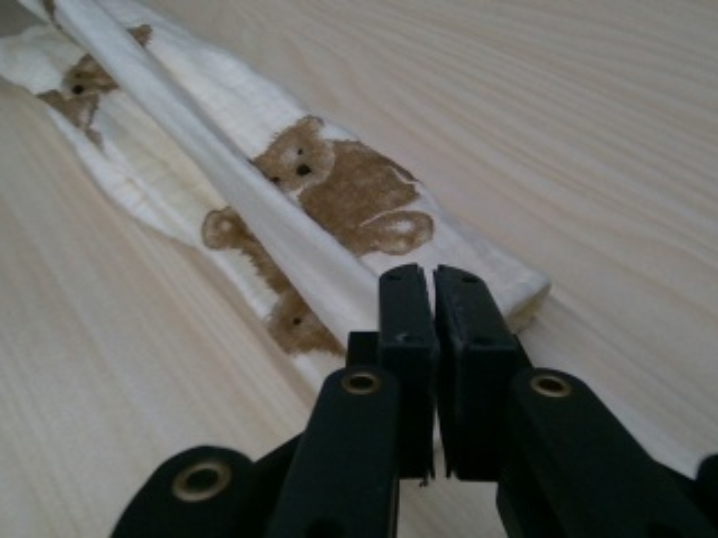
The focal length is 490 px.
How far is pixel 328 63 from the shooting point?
238 millimetres

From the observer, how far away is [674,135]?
0.188 meters

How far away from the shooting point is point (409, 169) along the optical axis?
192mm

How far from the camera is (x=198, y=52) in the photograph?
21.7cm

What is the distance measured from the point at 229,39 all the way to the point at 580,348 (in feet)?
0.753

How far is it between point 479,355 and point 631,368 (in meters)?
0.093

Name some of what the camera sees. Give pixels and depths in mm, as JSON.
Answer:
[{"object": "cloth", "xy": [353, 178], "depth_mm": 163}]

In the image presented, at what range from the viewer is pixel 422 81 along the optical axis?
22.2 centimetres

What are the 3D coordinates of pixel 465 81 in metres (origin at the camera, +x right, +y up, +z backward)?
(0.049, 0.085, -0.219)

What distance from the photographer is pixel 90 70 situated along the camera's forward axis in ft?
0.794

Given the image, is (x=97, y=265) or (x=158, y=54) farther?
(x=158, y=54)

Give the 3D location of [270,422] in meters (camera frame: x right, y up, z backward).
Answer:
(-0.025, -0.045, -0.143)

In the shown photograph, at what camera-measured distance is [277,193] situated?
163mm

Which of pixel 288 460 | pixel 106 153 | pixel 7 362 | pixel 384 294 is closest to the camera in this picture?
pixel 288 460

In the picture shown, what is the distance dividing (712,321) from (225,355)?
151mm

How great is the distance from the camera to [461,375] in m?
0.073

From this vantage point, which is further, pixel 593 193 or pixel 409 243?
pixel 593 193

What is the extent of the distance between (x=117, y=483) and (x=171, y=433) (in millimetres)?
18
